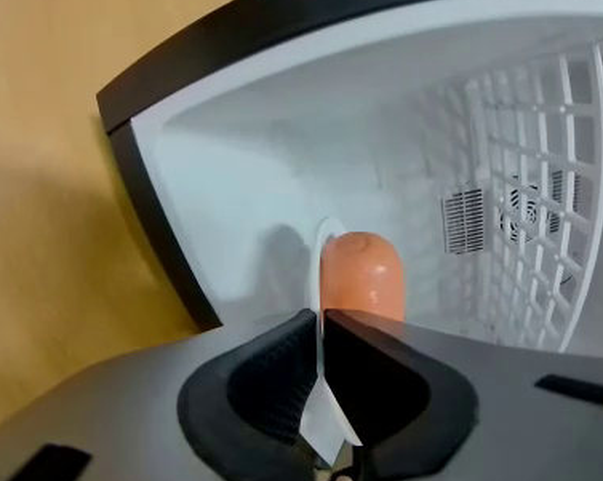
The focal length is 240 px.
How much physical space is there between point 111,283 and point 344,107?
9.87 inches

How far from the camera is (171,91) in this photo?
0.072 m

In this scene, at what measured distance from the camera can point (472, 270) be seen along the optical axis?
0.971ft

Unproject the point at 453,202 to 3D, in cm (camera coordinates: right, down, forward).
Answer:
(18.3, -4.1, 25.8)

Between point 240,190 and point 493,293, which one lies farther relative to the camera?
point 493,293

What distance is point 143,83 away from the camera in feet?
0.237

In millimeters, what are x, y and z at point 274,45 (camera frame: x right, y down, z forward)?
(-9, -57, 57)

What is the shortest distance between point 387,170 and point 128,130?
0.247 meters

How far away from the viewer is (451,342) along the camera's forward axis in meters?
0.071

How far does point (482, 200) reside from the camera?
0.246 m

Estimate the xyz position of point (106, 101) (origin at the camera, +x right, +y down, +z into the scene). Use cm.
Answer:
(-8.9, -5.7, 8.0)

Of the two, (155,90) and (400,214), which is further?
(400,214)

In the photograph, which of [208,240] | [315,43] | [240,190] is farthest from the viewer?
[240,190]

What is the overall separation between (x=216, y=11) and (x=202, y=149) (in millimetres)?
62

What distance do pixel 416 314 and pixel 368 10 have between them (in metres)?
0.385

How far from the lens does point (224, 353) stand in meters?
0.076

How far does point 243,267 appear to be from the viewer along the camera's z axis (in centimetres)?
13.8

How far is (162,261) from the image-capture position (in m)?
0.117

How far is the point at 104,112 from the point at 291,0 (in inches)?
3.71

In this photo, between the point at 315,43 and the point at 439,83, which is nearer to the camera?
the point at 315,43

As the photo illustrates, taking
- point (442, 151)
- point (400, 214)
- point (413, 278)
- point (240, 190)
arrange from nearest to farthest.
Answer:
point (240, 190), point (442, 151), point (400, 214), point (413, 278)

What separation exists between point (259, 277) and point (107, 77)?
15.5cm

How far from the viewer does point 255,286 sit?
0.146 meters
